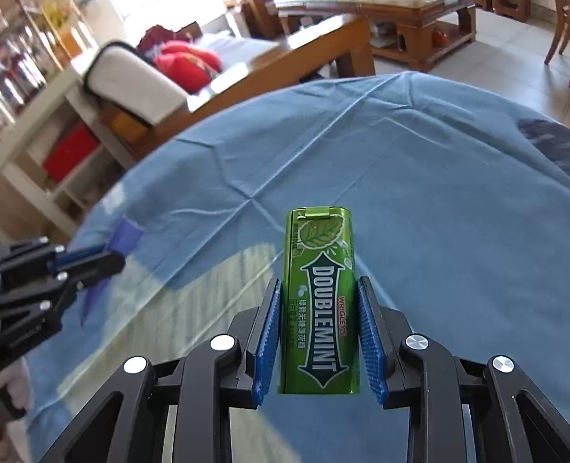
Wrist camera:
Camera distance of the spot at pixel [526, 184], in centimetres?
Estimated at 12.4cm.

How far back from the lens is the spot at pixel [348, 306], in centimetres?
About 10.8cm from the camera.

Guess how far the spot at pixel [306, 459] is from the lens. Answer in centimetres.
10.0cm.

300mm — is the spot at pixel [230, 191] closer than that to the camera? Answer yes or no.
yes

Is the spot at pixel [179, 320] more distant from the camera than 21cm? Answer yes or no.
no

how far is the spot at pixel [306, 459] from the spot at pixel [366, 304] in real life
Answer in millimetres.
Just about 78mm.

